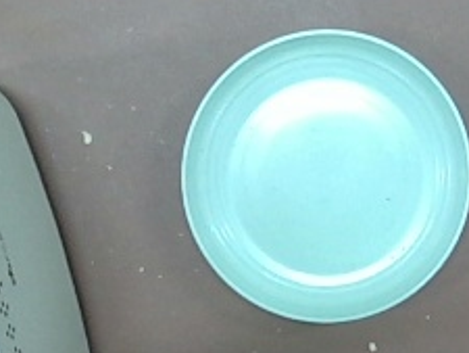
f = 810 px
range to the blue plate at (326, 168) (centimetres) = 57
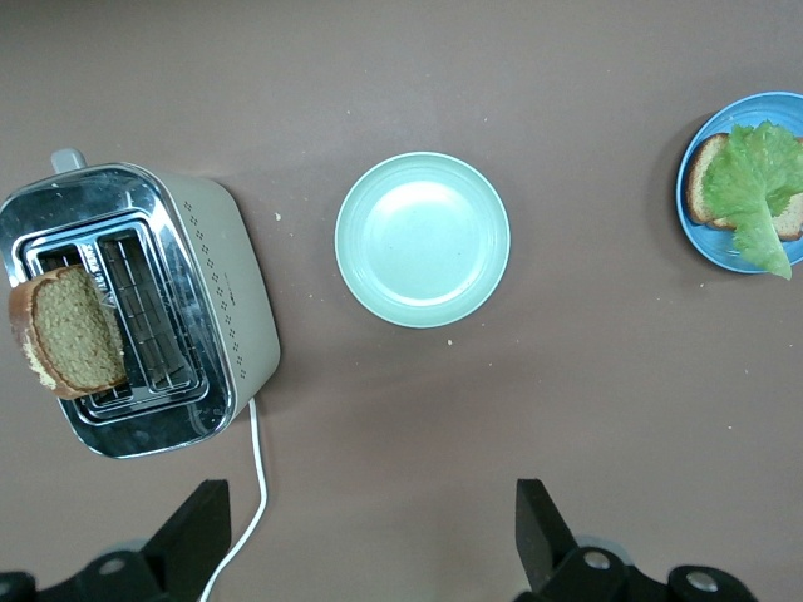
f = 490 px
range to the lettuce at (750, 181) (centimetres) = 51
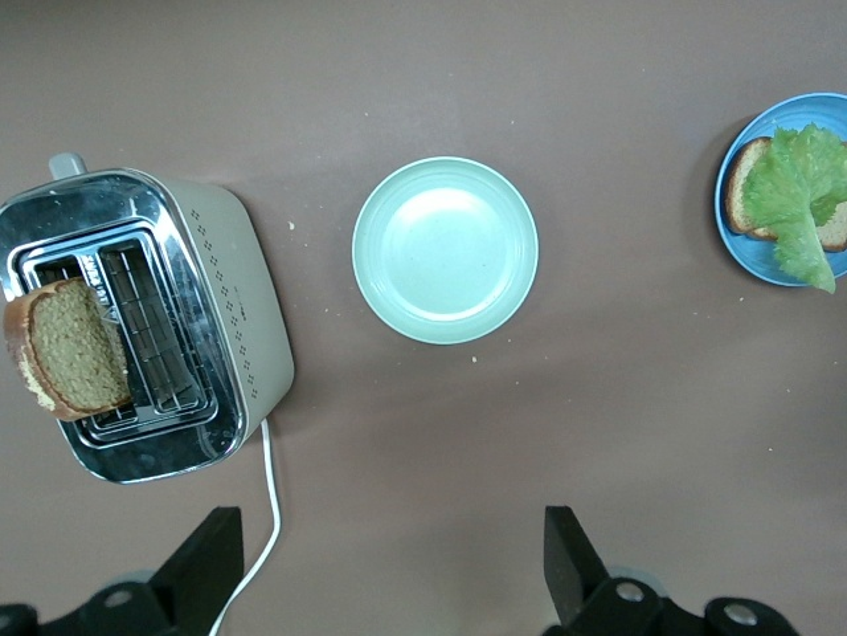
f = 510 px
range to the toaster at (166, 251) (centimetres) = 39
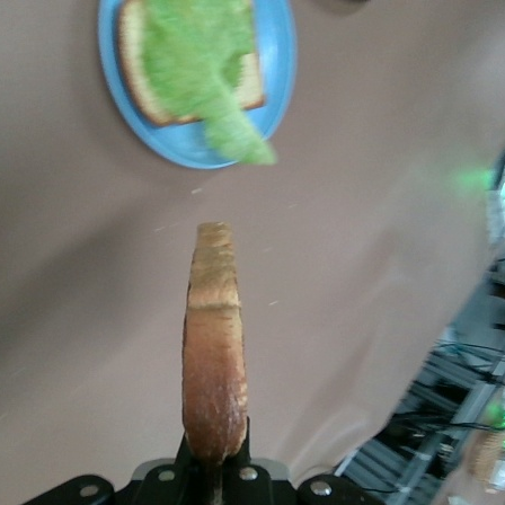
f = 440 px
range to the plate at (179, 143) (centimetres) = 40
